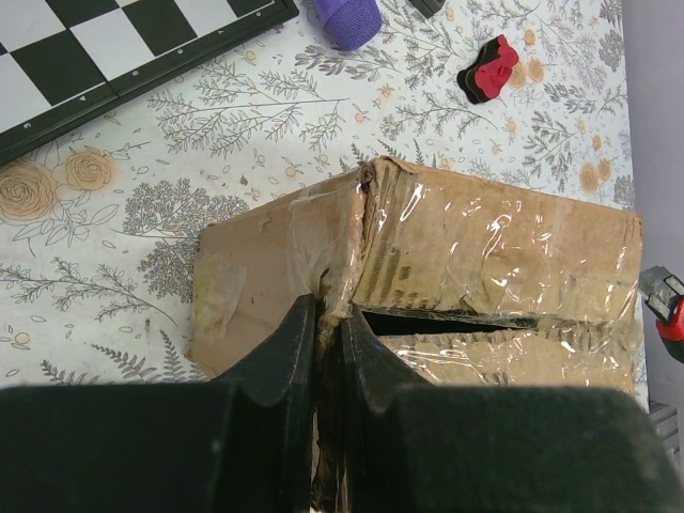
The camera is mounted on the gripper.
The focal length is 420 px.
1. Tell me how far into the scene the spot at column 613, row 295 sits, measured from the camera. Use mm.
184 mm
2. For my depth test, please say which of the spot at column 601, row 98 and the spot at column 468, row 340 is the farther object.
the spot at column 601, row 98
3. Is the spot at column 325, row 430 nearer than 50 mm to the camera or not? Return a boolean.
false
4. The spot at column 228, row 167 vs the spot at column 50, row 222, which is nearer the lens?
the spot at column 50, row 222
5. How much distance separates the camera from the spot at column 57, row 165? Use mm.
269 mm
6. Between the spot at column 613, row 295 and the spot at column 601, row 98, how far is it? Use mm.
509 mm
